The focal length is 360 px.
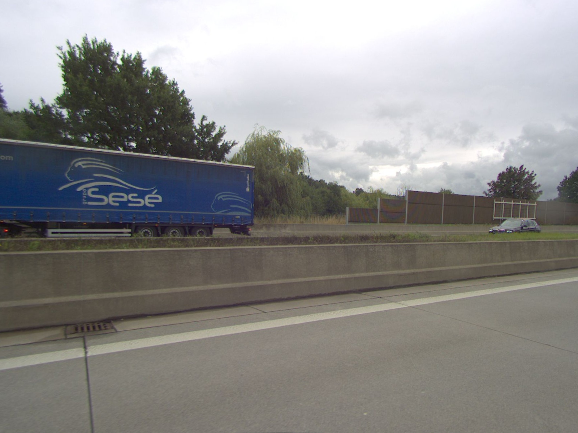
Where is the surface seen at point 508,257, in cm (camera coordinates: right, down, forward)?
(676, 123, 1106)

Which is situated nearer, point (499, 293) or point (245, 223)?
point (499, 293)

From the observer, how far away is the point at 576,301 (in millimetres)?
6813

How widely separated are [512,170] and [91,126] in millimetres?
56893

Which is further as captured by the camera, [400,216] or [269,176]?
[400,216]

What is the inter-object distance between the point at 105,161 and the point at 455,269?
14401mm

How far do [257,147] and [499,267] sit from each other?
3062cm

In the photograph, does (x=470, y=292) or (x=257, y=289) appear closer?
(x=257, y=289)

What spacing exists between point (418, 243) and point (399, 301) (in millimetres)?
2915

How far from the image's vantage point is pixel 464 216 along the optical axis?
141ft

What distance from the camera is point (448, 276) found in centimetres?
941

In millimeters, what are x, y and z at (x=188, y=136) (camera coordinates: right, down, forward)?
(-8358, -6384, 29554)

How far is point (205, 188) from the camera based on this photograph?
1803cm

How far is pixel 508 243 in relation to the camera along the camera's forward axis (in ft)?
36.4

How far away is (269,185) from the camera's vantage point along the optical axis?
20.0 metres

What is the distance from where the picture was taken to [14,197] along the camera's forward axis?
13870 millimetres

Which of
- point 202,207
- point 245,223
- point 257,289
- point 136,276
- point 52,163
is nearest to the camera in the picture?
point 136,276

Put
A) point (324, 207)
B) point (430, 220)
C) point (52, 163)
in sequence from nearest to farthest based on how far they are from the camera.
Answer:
point (52, 163) → point (430, 220) → point (324, 207)

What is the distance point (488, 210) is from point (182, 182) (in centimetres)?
4183

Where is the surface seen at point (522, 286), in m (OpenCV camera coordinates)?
(5.30, 1.53, 8.13)

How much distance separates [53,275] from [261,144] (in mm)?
34123

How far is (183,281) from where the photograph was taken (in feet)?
18.9

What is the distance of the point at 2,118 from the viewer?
3091 centimetres
